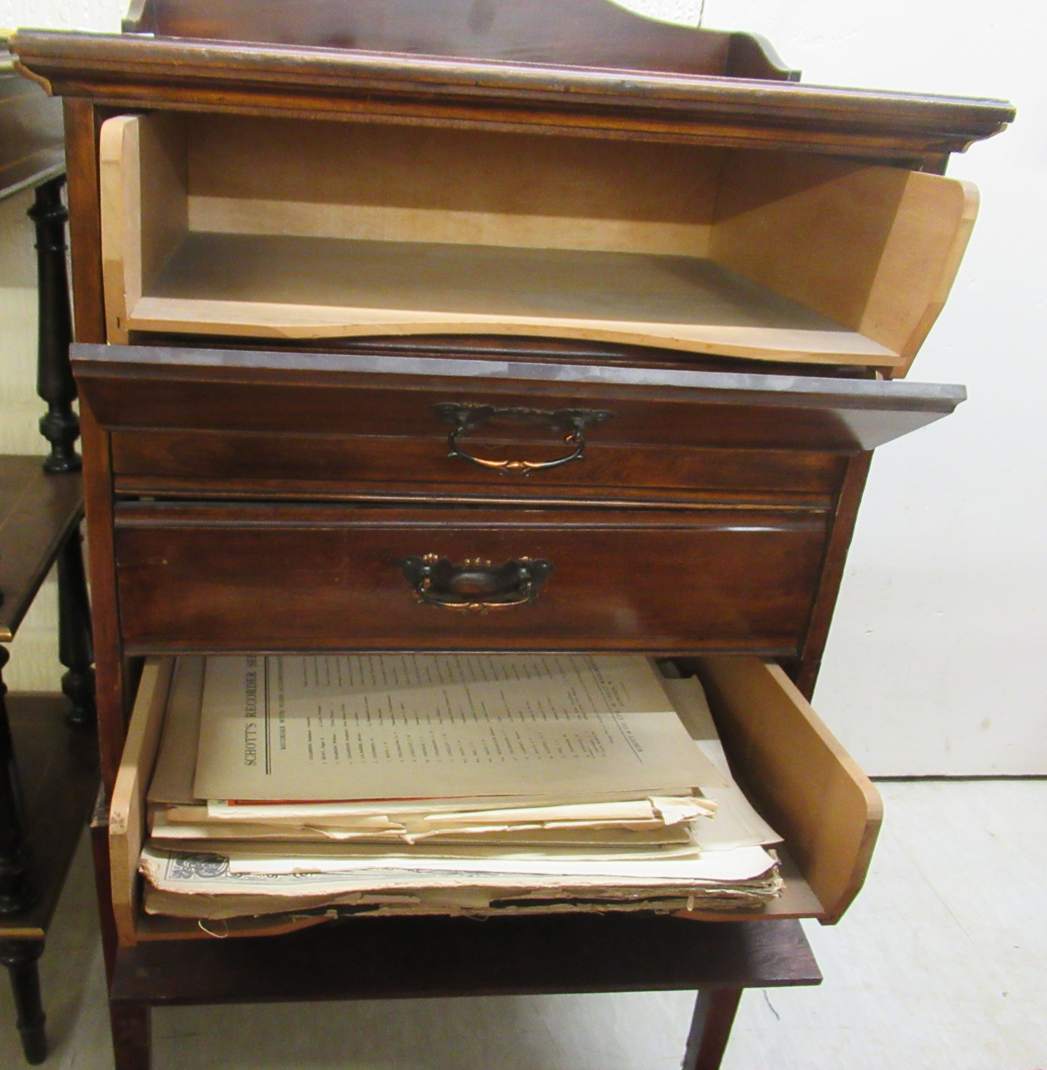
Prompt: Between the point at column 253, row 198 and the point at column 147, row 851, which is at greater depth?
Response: The more distant is the point at column 253, row 198.

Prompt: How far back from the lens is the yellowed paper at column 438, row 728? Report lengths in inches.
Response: Close to 35.2 inches.

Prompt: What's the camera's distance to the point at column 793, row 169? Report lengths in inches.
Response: That's 35.0 inches.

